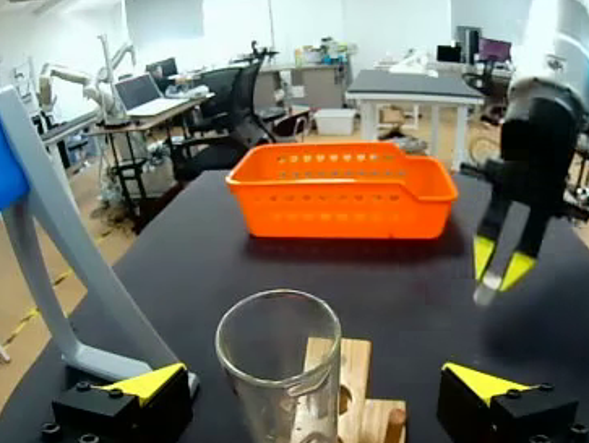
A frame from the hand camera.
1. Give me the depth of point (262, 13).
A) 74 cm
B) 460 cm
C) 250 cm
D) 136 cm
B
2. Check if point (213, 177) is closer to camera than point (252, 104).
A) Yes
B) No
A
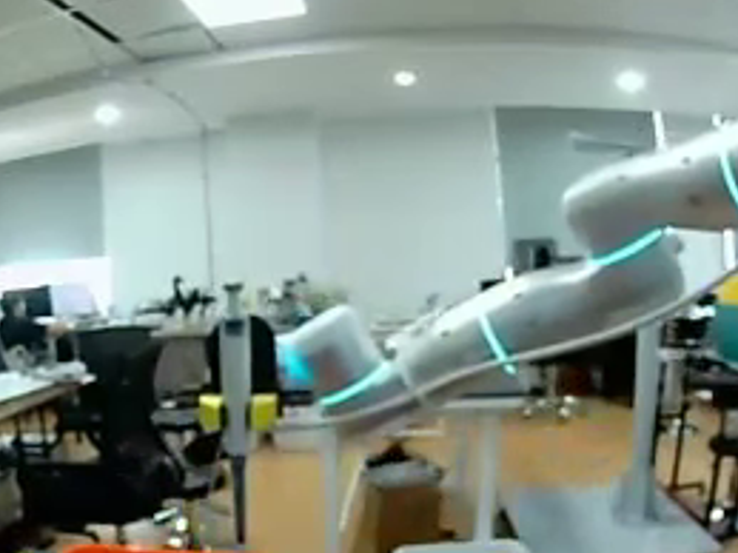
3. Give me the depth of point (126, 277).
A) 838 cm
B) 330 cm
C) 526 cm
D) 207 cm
C
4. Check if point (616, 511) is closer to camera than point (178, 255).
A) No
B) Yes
B
